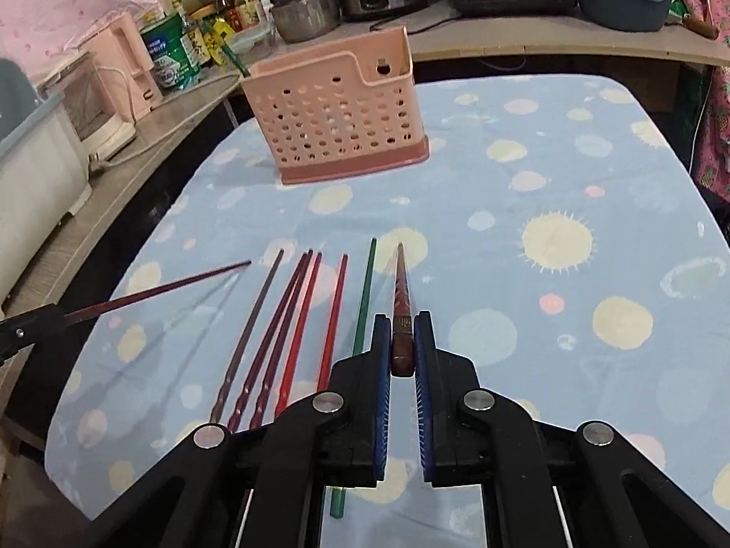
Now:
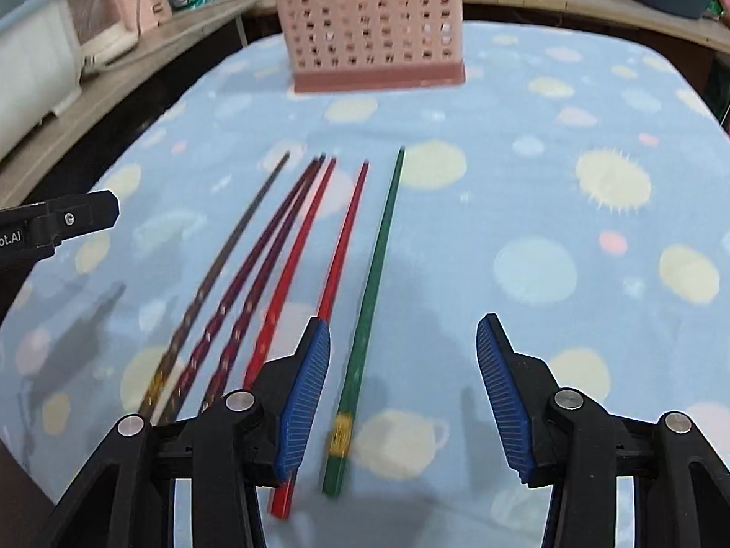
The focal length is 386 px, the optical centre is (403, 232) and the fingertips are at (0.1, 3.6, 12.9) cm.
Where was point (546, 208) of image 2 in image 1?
[494, 280]
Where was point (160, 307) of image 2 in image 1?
[197, 389]
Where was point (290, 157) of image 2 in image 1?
[284, 253]
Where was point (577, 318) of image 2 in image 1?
[515, 375]
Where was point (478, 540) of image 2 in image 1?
[443, 544]
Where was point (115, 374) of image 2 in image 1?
[167, 443]
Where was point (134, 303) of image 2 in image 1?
[175, 386]
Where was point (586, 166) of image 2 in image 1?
[532, 232]
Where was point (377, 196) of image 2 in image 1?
[355, 285]
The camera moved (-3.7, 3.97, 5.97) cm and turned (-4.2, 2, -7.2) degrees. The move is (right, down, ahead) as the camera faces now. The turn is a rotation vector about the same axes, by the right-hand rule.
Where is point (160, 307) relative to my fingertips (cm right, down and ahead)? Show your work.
Same point in image 1: (197, 389)
Lens distortion: too large to triangulate
Depth by eye: about 21.5 cm
Right of the camera: about -16.1 cm
Down from the camera: about 5.0 cm
From the fingertips = (right, down, depth) - fingertips = (-16.1, 5.0, 21.5) - (0.1, 3.6, 12.9) = (-16.2, 1.4, 8.6) cm
Between the fingers? no
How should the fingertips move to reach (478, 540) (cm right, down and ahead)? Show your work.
Same point in image 1: (443, 544)
Lens distortion: too large to triangulate
Depth by eye: about 11.9 cm
Right of the camera: about 3.1 cm
Down from the camera: about 12.7 cm
From the fingertips = (right, down, depth) - fingertips = (3.1, 12.7, 11.9) - (0.1, 3.6, 12.9) = (3.0, 9.1, -1.0) cm
Between the fingers? no
